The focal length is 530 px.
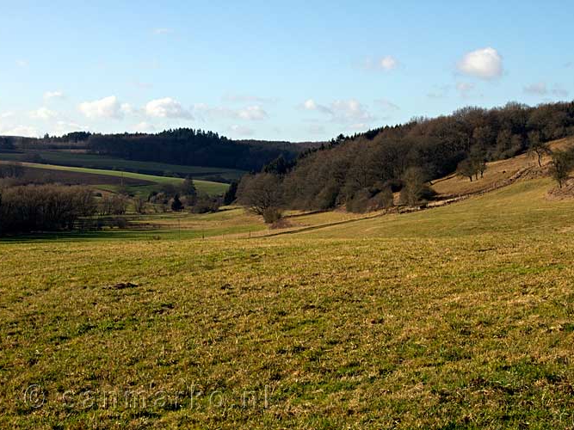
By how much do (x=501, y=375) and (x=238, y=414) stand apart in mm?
4883

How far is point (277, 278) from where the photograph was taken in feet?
64.6

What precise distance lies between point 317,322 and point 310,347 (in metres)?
1.87

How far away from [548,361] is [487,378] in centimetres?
148

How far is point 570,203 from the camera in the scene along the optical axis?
55395 mm

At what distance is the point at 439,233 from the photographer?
46.0m

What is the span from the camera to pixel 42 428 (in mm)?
9377

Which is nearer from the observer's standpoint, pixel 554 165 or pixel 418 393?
pixel 418 393

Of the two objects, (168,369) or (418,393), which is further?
(168,369)

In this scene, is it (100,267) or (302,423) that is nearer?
(302,423)

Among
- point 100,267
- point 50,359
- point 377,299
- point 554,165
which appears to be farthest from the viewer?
point 554,165

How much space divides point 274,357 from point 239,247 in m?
17.9

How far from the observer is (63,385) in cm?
1124

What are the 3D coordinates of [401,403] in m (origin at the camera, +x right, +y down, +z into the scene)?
(1.95, 3.22, 9.08)

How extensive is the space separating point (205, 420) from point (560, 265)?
557 inches

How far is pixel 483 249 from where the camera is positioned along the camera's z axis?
22.7 meters

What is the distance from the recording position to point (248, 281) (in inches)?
764

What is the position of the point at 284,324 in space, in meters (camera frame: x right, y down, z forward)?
(-0.07, 2.92, 14.23)

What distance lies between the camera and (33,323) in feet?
50.7

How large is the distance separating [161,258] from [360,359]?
51.5 feet

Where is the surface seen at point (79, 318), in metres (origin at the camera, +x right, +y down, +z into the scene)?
(-6.11, 3.06, 15.87)

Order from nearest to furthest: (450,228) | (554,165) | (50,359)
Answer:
(50,359) → (450,228) → (554,165)

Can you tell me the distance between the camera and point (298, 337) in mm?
13192
